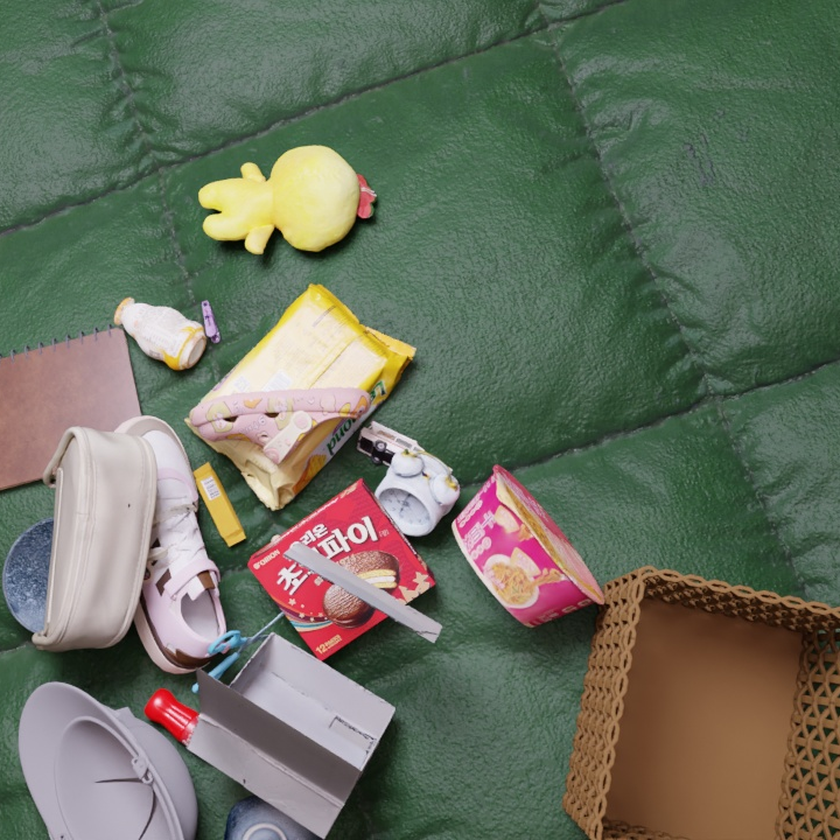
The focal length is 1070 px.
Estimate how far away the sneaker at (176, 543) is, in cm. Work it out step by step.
Opposite edges: (150, 416), (187, 672)
Actual span parallel to the image plane ≈ 28.4 cm
Apparent span = sqrt((187 - 150)^2 + (672 - 416)^2) = 259 px
Distance from the camera = focal length * actual span / apparent span = 1070 * 28.4 / 259 = 117.3 cm
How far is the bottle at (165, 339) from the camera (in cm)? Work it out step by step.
Opposite edges: (117, 307), (202, 354)
Actual span parallel to the image plane ≈ 11.6 cm
Apparent span = sqrt((202 - 117)^2 + (354 - 307)^2) = 97 px
Distance from the camera = focal length * actual span / apparent span = 1070 * 11.6 / 97 = 128.0 cm
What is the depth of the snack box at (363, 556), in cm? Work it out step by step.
Opposite edges: (282, 611), (399, 531)
Actual span parallel to the image plane ≈ 15.5 cm
Apparent span = sqrt((399 - 282)^2 + (611 - 531)^2) = 142 px
Distance from the camera = focal length * actual span / apparent span = 1070 * 15.5 / 142 = 116.8 cm
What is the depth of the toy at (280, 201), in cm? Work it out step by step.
Opposite edges: (204, 231), (365, 181)
Actual span parallel to the image plane ≈ 20.0 cm
Apparent span = sqrt((365 - 204)^2 + (231 - 181)^2) = 169 px
Distance from the camera = focal length * actual span / apparent span = 1070 * 20.0 / 169 = 126.6 cm
